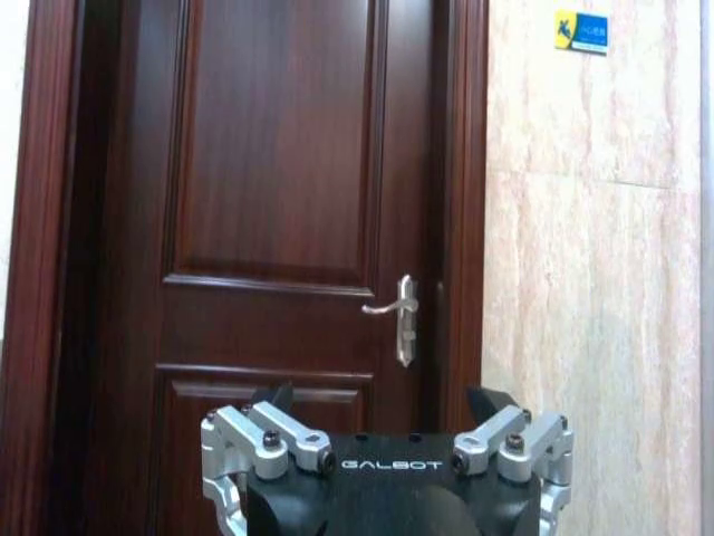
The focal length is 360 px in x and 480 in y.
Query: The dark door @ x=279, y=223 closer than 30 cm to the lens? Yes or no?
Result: No
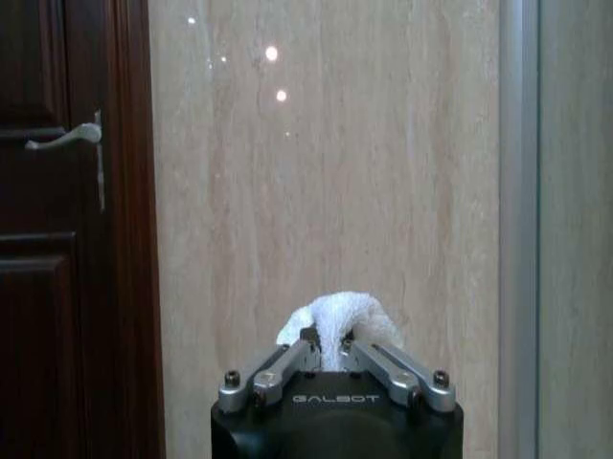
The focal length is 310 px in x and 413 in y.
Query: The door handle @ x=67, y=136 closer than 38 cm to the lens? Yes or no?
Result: No
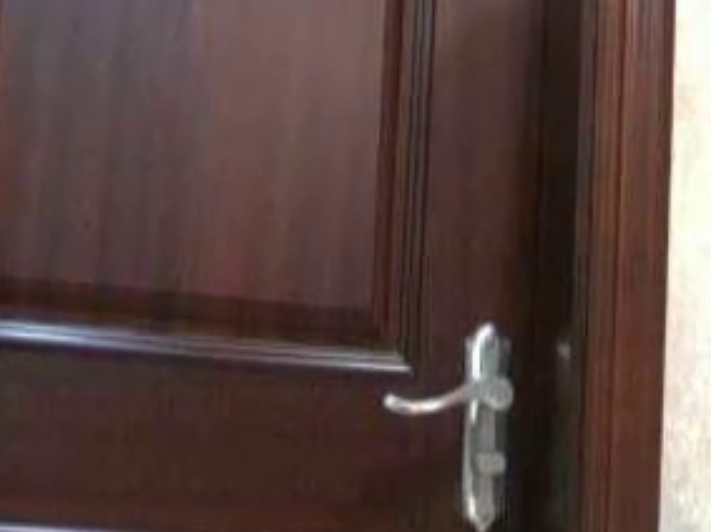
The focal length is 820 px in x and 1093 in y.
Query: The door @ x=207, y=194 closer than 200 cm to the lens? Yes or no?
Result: Yes
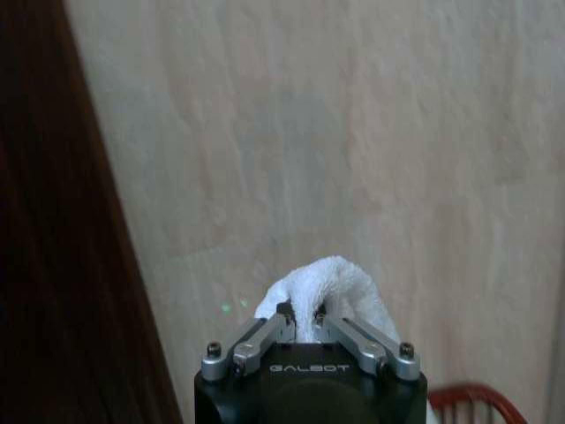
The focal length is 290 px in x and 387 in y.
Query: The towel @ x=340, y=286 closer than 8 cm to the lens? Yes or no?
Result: No
